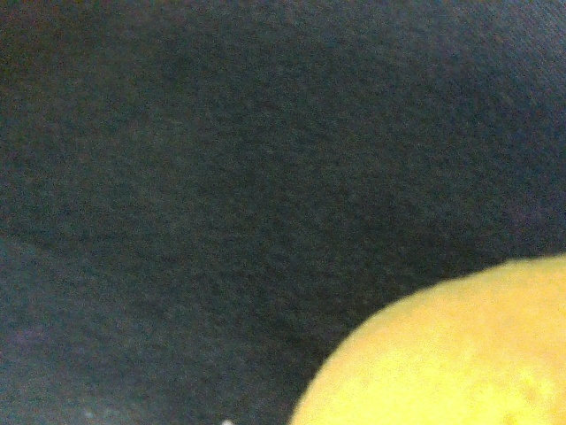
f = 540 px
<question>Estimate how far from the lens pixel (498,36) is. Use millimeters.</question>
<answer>88mm</answer>
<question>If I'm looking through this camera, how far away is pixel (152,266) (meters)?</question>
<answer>0.089m</answer>
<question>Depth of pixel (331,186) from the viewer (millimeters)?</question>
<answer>88mm</answer>
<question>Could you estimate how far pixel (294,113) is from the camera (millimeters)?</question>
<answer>88mm</answer>
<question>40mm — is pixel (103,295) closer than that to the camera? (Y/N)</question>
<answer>N</answer>
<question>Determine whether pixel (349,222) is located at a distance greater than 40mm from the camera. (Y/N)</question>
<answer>Y</answer>
